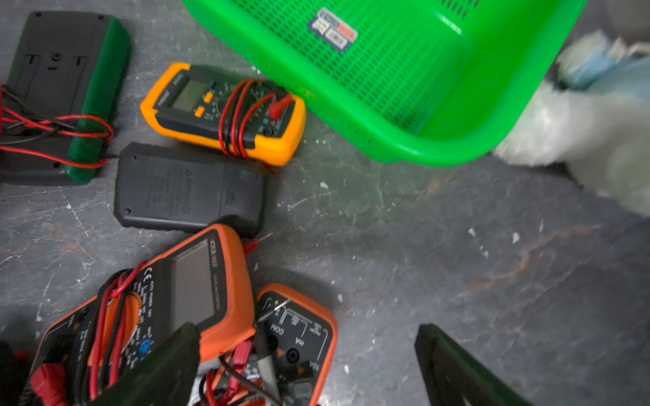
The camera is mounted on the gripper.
Question: To drag a selection box from the center of the yellow multimeter at column 222, row 109 to the center of the orange multimeter at column 196, row 292 in top-origin pixel coordinates, would the y displacement be negative or positive?
Answer: Positive.

Question: Is the right half of the image free of the yellow multimeter at column 222, row 109?
Answer: Yes.

Question: Sweeping your gaze down the frame from its upper edge, which would you notice first, the yellow multimeter at column 222, row 109 or the orange multimeter at column 196, row 292?
Answer: The yellow multimeter.

Question: With the camera turning leftward, would whatever is at the centre of the current view leave the shot earlier or later than the orange multimeter at column 196, row 292?
Answer: Earlier.

